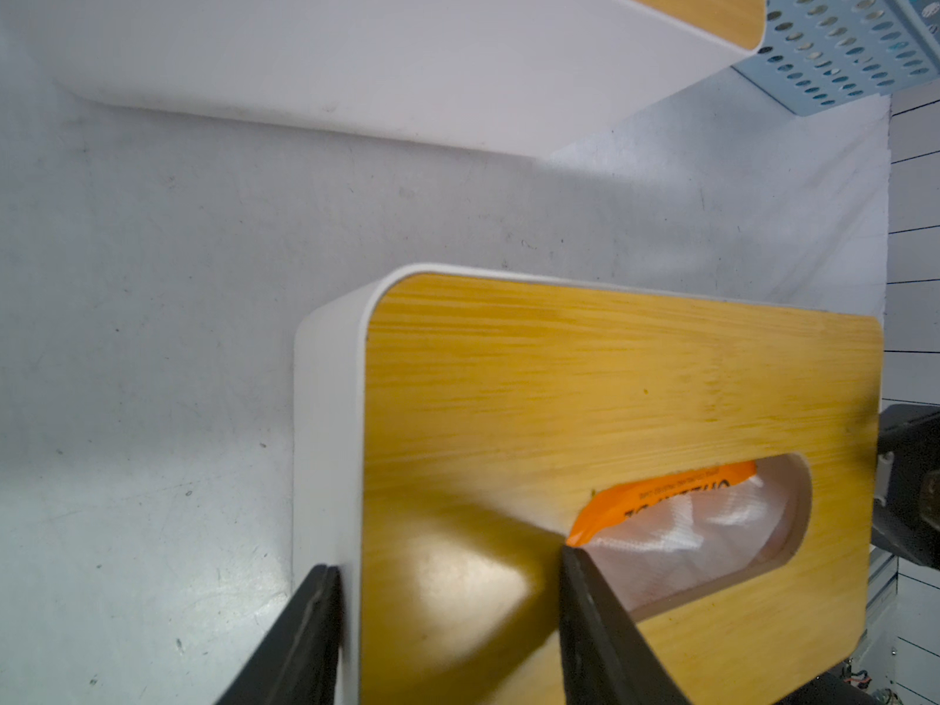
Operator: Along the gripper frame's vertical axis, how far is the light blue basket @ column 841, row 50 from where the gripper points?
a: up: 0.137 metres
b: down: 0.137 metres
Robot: a
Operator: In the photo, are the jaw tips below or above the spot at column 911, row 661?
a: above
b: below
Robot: a
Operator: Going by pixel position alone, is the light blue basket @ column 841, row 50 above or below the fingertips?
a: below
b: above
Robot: b
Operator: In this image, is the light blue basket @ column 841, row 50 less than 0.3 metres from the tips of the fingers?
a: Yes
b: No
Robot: b
